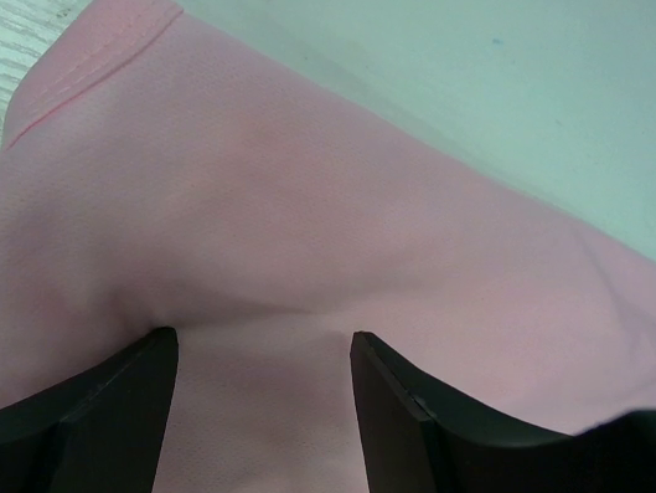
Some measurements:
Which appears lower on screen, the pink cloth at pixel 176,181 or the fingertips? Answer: the fingertips
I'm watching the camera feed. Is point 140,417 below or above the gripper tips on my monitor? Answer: below
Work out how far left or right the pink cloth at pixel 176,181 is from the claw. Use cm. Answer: left by 2.4 cm
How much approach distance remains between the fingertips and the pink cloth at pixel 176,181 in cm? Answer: approximately 2.8 cm
